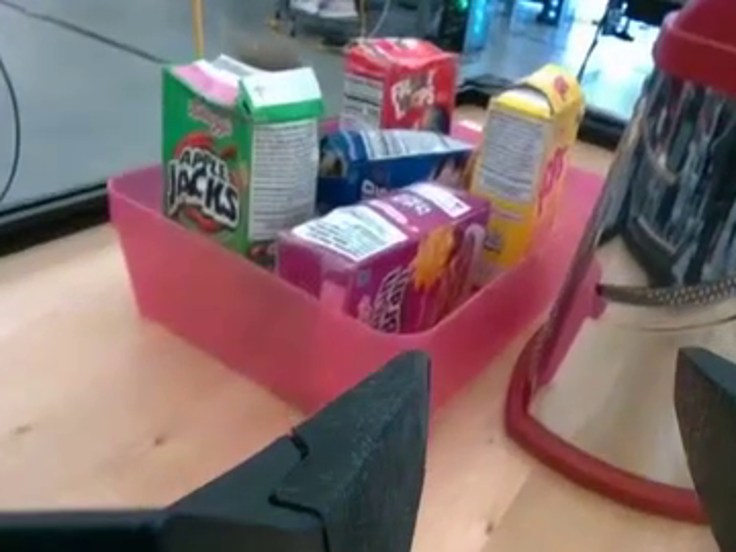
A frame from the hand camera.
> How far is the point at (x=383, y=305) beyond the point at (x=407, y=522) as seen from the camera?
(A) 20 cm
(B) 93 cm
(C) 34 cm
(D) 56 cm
A
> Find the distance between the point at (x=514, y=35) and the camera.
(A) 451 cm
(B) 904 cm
A
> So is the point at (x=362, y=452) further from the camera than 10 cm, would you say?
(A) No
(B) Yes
A
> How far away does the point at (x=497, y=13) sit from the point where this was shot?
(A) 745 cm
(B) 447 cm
B
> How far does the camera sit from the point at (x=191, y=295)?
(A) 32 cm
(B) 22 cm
A
